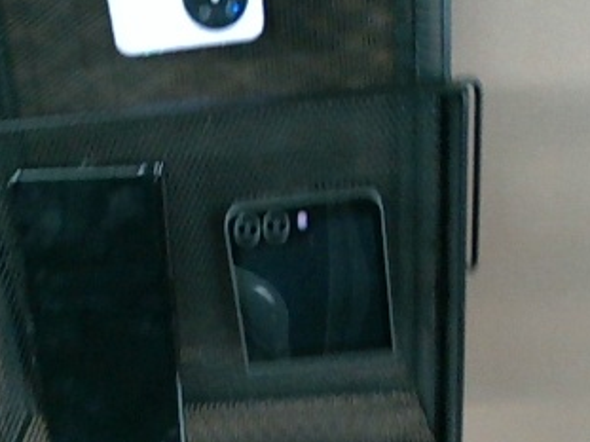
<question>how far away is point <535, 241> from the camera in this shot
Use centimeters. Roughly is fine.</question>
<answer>49 centimeters</answer>
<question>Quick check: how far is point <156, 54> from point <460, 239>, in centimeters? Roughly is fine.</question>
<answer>22 centimeters</answer>
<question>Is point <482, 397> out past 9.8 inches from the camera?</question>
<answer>Yes</answer>
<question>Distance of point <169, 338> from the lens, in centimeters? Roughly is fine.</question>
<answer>35 centimeters</answer>
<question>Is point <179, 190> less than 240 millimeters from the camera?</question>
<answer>No</answer>
